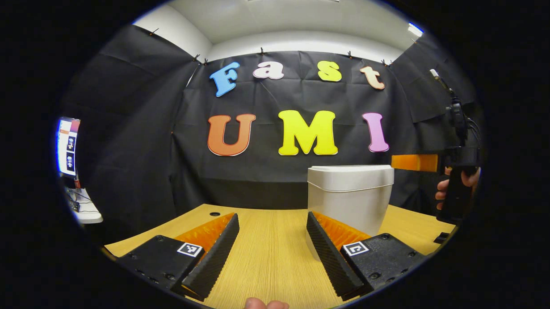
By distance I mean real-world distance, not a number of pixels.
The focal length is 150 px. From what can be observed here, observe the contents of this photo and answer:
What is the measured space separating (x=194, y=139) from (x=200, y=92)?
0.40m

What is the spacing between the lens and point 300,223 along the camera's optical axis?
1.698 ft

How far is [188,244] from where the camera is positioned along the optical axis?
0.06 meters

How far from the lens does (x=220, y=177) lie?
2.439 ft

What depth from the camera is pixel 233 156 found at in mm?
759

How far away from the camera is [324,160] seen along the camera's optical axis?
74.2 cm

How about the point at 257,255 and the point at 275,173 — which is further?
the point at 275,173

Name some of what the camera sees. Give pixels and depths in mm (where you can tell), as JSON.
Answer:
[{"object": "white plastic desktop garbage bin", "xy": [350, 197], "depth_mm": 220}, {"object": "lit screen", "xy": [68, 145]}, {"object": "light wood-grain desktop", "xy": [268, 255], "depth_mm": 296}, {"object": "small white shelf", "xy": [87, 210]}]

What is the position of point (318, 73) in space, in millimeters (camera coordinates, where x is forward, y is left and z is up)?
(807, -301, 632)

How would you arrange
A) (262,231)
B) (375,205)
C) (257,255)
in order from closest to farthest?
(375,205), (257,255), (262,231)

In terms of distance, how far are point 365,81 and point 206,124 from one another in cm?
117.0

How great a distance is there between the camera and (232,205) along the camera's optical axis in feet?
2.39

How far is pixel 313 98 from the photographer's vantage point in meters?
0.79

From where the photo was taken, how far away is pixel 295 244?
0.35 m

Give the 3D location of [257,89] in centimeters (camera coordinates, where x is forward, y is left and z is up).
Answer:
(81.3, 11.0, 46.6)

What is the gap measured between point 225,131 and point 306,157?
48.7 cm

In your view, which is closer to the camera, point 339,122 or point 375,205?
point 375,205

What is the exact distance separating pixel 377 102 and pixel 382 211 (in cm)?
90.8
